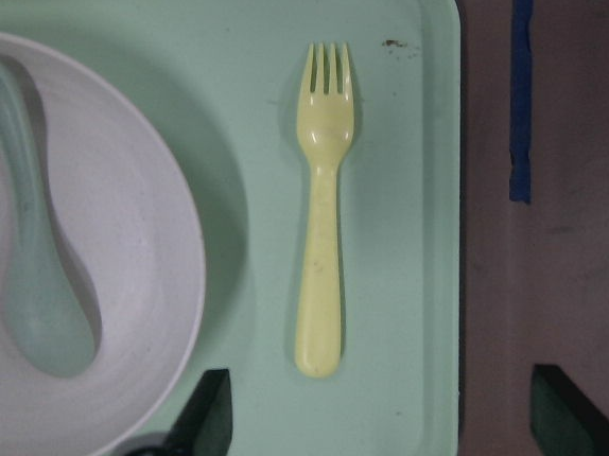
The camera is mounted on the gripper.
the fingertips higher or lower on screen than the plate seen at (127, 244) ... lower
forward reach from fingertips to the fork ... 7.8 cm
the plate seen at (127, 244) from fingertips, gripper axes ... 11.2 cm to the left, 3.1 cm up and 7.1 cm forward
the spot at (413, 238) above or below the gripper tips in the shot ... above
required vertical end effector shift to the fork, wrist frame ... 3.6 cm up
